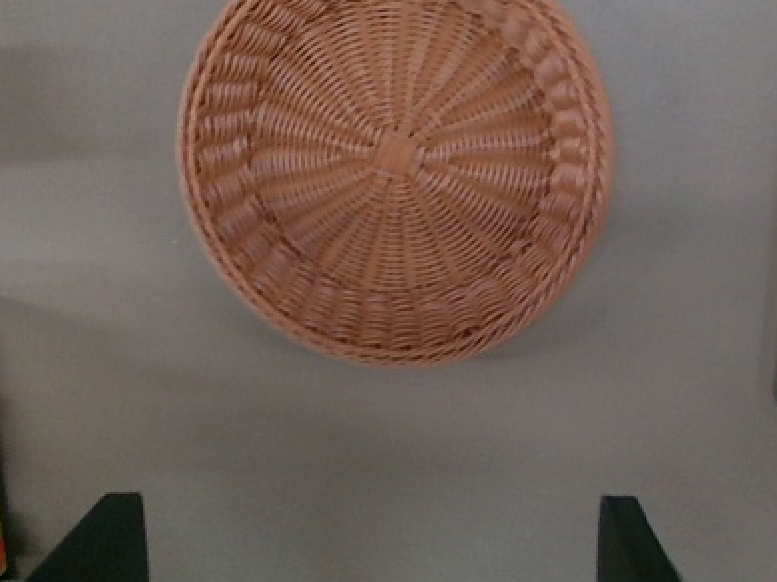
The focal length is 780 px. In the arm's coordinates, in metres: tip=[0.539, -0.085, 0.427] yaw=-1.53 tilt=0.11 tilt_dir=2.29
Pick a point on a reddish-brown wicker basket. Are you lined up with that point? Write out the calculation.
Reddish-brown wicker basket: pixel (397, 130)
Going straight down, the gripper lands at: (464, 199)
Gap right in the picture ≈ -0.048 m
Gap up in the picture ≈ 0.050 m
Picture right, in the arm's axes = (cos(yaw), sin(yaw)) = (cos(-1.53), sin(-1.53)) = (0.041, -0.999)
Picture up, in the arm's axes = (-sin(yaw), cos(yaw)) = (0.999, 0.041)
Move = gap right * picture right + gap up * picture up = -0.048 * (0.041, -0.999) + 0.050 * (0.999, 0.041) = (0.048, 0.050) m
New position = tip + move = (0.539, -0.085) + (0.048, 0.050) = (0.587, -0.035) m
Distance to move = sqrt(0.048^2 + 0.050^2) = 0.069 m
Lined up (within 0.02 m)? 0.069 >= 0.02, so no
